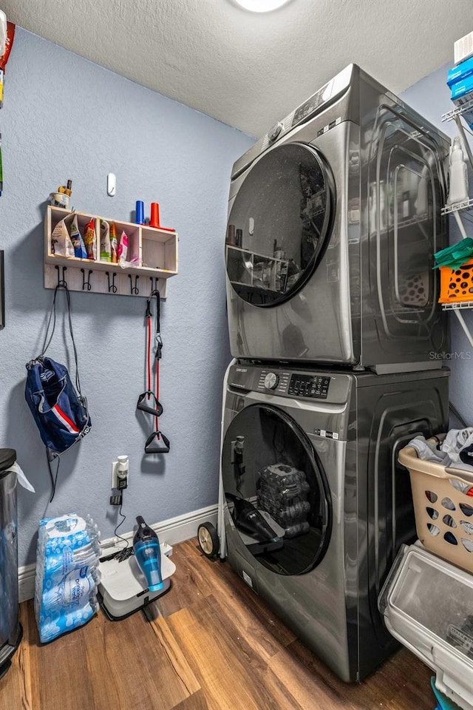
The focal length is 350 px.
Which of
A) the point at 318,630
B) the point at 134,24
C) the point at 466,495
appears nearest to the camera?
the point at 466,495

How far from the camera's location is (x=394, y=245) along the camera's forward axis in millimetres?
1241

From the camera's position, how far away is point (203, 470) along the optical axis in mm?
2055

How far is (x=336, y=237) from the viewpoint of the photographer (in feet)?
3.73

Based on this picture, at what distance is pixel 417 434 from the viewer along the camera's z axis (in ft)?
4.27

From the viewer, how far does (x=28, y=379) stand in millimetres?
1438

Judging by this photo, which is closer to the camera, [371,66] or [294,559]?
[294,559]

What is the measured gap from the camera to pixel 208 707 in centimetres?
108

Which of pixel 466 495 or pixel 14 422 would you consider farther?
pixel 14 422

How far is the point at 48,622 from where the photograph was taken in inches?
52.1

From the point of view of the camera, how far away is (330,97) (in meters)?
1.18

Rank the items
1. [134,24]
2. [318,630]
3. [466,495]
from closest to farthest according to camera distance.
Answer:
[466,495] → [318,630] → [134,24]

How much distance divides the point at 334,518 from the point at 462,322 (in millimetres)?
889

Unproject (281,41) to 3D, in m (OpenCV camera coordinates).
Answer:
(0.20, -1.37, 1.51)

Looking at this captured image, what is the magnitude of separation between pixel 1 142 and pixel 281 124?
118 cm

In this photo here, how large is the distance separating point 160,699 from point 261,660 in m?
0.36

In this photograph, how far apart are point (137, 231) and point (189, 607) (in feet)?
5.57

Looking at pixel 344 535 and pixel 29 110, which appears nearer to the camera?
pixel 344 535

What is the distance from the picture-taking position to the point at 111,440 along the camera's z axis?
5.71 feet

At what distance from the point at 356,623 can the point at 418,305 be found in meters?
1.13

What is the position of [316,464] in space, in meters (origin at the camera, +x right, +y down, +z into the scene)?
(0.27, 0.36, 1.15)

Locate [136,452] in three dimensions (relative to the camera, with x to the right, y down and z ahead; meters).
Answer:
(-0.53, 0.51, 1.82)

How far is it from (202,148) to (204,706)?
247 centimetres
